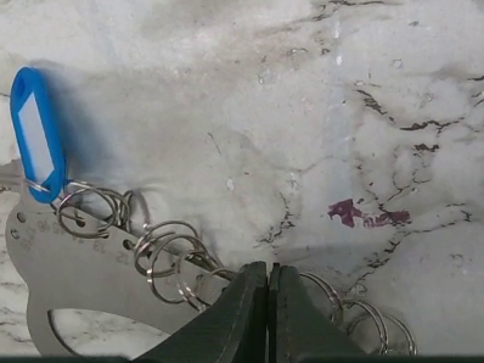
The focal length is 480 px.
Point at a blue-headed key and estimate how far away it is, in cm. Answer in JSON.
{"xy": [33, 115], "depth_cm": 15.9}
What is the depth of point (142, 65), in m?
0.155
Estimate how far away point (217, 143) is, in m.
0.156
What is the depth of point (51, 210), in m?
0.178
